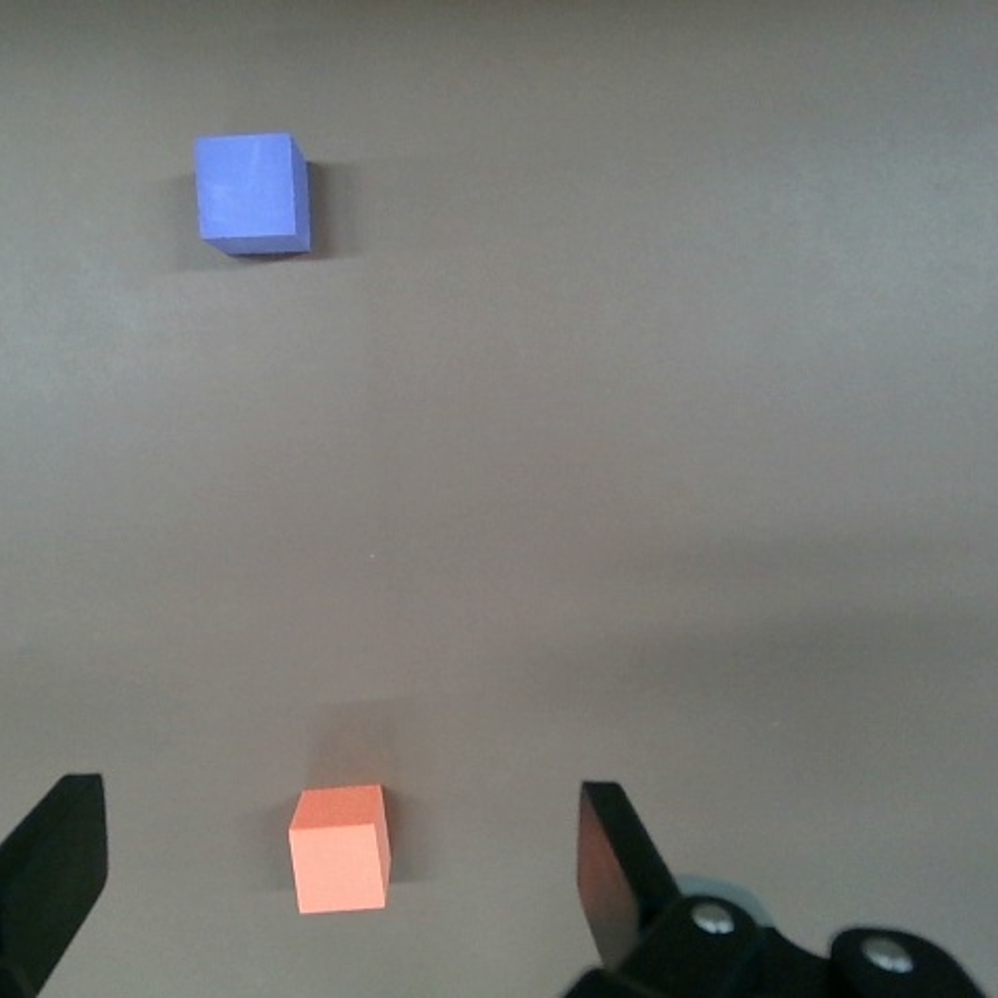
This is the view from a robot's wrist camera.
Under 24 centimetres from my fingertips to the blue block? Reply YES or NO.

NO

